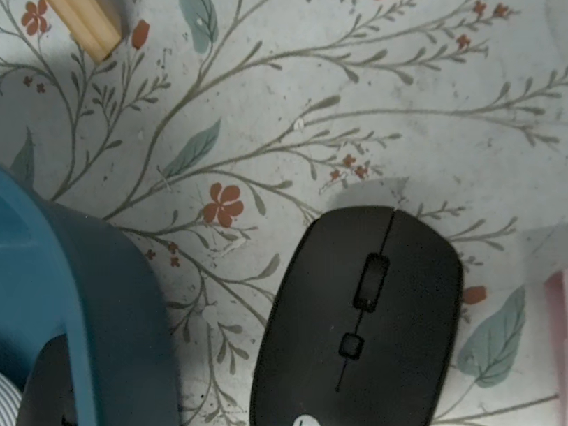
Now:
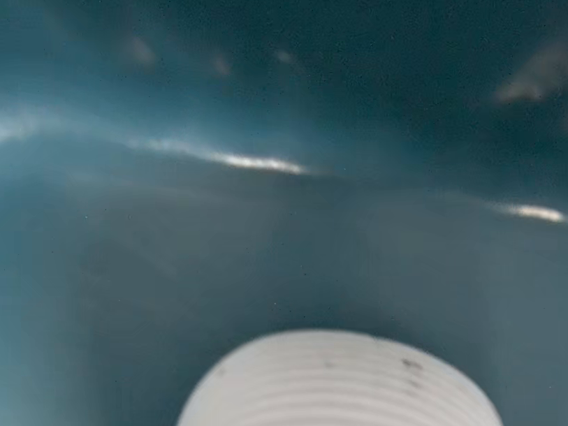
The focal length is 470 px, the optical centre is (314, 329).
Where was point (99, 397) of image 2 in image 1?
out of view
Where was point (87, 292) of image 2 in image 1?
out of view
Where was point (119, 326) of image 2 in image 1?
out of view
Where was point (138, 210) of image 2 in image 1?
out of view
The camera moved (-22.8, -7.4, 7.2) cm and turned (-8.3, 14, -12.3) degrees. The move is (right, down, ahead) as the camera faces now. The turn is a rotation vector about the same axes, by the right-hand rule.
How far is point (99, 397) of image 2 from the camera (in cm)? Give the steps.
In image 1: out of view, so can't triangulate
Depth ≈ 8.8 cm
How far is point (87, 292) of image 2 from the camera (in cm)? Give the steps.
In image 1: out of view, so can't triangulate
Depth ≈ 8.4 cm
